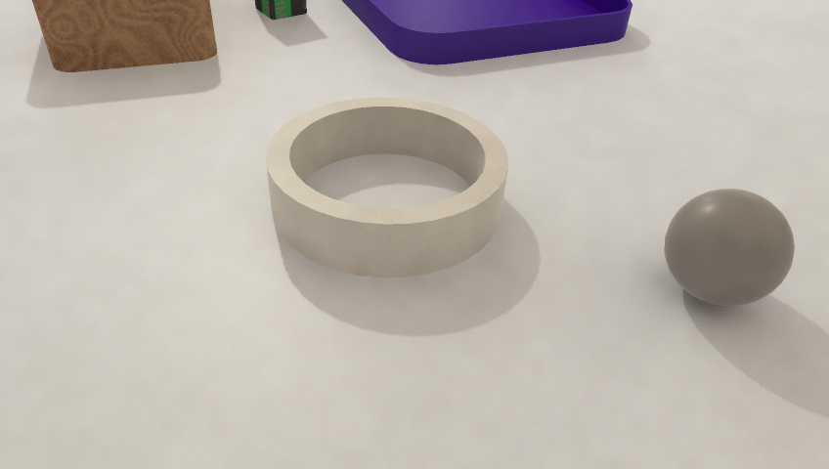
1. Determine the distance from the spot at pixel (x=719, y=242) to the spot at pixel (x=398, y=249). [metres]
0.10
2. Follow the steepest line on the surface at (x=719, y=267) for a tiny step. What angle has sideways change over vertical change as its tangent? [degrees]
13
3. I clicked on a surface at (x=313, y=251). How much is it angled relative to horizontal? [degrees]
90
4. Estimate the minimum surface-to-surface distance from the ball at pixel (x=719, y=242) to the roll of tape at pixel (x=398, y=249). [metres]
0.06
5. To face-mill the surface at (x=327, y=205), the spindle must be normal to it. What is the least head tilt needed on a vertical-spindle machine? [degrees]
0
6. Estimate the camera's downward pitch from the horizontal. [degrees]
38
